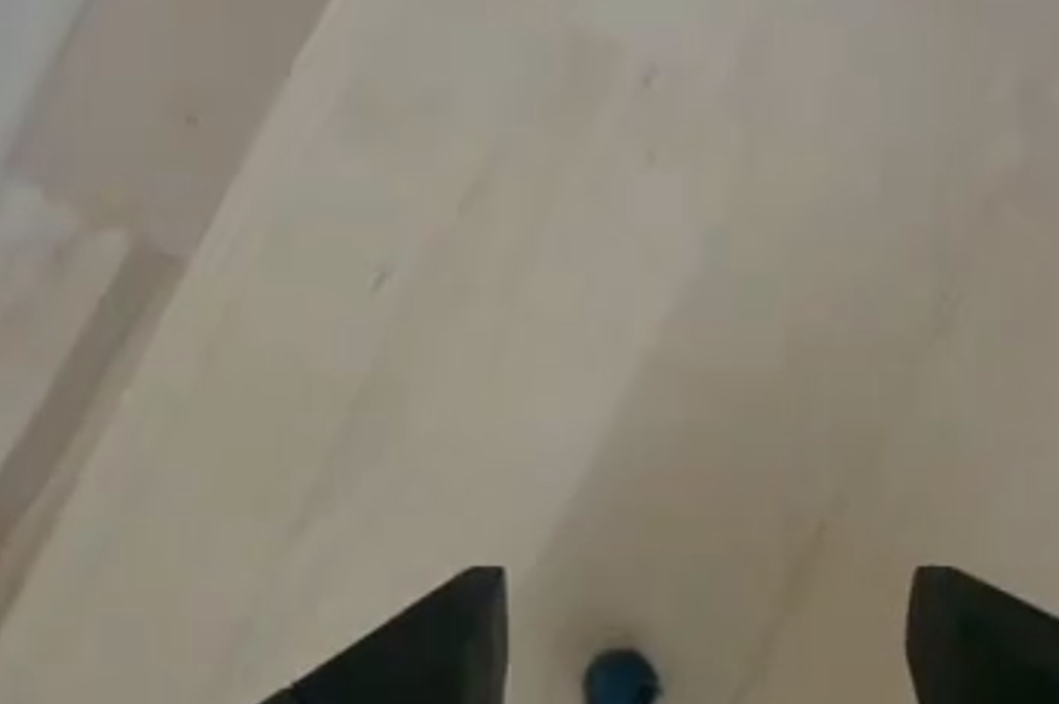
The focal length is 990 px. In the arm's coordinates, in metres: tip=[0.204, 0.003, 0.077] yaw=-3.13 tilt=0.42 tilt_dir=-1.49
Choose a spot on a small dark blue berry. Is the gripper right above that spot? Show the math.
Small dark blue berry: at (622, 677)
Spot straight below the gripper: (662, 569)
Gap right in the picture ≈ -0.007 m
Gap up in the picture ≈ -0.021 m
Picture right, in the arm's axes = (cos(yaw), sin(yaw)) = (cos(-3.13), sin(-3.13)) = (-1.000, -0.012)
Picture up, in the arm's axes = (-sin(yaw), cos(yaw)) = (0.012, -1.000)
Move = gap right · picture right + gap up · picture up = -0.007 · (-1.000, -0.012) + (-0.021) · (0.012, -1.000) = (0.007, 0.021) m
Goal = tip + move = (0.204, 0.003) + (0.007, 0.021) = (0.211, 0.024) m
Length of the move = √(0.007² + 0.021²) = 0.022 m
Lined up (within 0.02 m)? 0.022 ≥ 0.02, so no
